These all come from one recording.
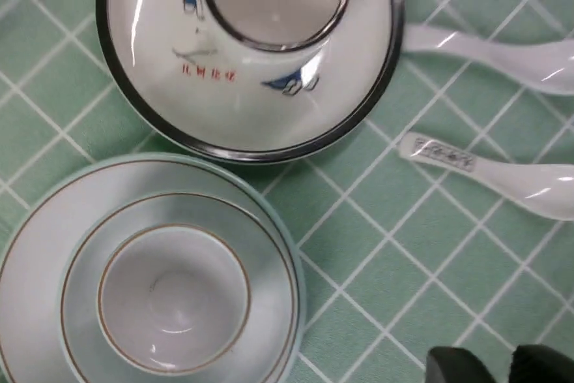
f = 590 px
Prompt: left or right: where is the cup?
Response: Left

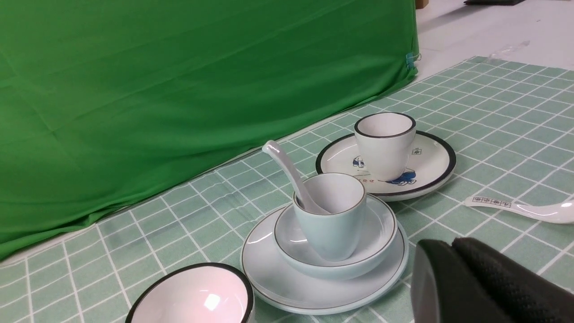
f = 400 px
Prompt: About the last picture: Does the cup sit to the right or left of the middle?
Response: Right

